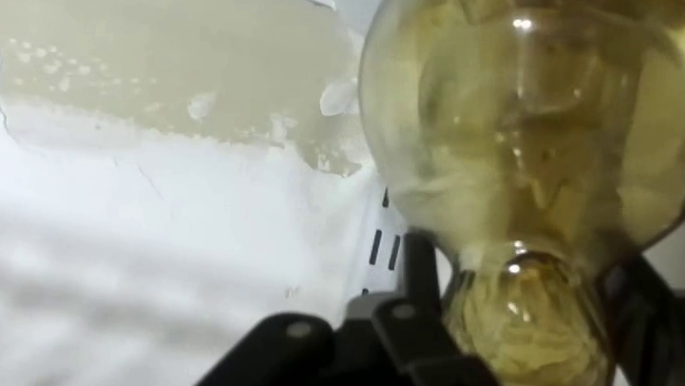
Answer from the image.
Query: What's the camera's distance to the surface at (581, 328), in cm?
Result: The surface at (581, 328) sits about 13.4 cm away.
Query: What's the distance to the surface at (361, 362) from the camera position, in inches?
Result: Estimated at 4.7 in.
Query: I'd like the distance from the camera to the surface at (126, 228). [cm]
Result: Roughly 35.1 cm.
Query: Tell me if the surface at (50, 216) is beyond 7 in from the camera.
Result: yes
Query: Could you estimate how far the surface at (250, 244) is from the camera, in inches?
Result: The depth is 14.2 in.
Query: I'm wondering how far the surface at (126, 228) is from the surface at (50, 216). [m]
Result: Around 0.035 m.
